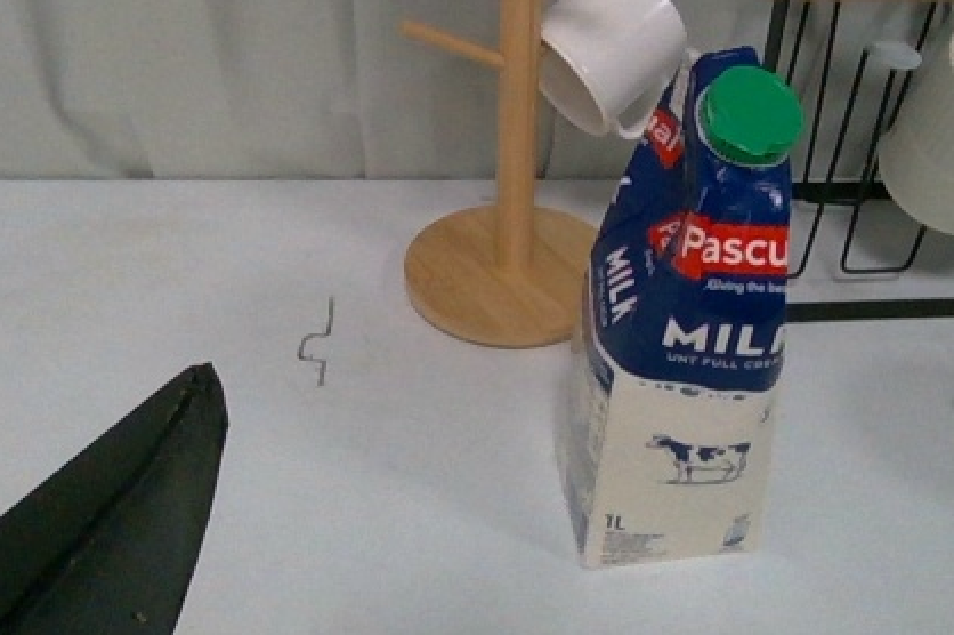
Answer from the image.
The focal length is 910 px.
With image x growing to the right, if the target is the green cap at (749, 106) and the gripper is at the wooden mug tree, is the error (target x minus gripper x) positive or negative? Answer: positive
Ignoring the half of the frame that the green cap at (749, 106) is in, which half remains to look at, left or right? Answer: left
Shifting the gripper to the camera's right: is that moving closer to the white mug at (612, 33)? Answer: yes
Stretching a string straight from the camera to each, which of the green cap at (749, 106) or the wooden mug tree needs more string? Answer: the wooden mug tree
